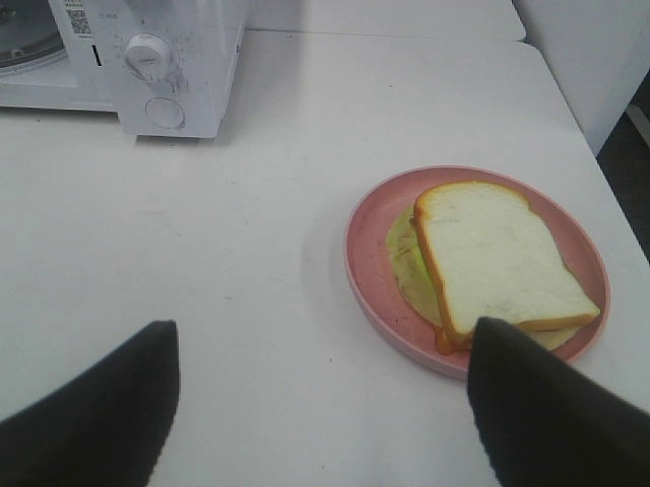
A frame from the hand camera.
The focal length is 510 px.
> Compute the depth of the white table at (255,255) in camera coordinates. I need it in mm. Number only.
438
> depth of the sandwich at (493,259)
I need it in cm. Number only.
38.1
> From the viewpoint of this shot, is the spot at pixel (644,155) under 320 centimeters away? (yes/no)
yes
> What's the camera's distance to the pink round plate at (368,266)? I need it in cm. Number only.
42.5
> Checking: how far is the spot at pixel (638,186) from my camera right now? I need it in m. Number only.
1.656
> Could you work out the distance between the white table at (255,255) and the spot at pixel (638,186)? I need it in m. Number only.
1.631
